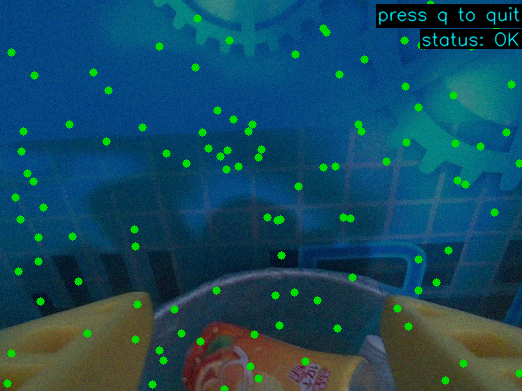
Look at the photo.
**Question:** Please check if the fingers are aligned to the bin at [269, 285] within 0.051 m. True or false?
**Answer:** false

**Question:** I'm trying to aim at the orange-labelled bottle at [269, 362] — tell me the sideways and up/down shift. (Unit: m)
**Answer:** right by 0.003, down by 0.116

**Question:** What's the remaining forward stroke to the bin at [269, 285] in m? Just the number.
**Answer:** 0.133

